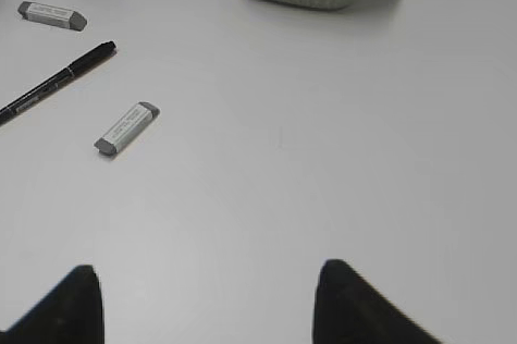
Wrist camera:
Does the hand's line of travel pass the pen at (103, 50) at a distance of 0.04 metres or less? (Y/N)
N
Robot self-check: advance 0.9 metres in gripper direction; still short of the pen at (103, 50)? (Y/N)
N
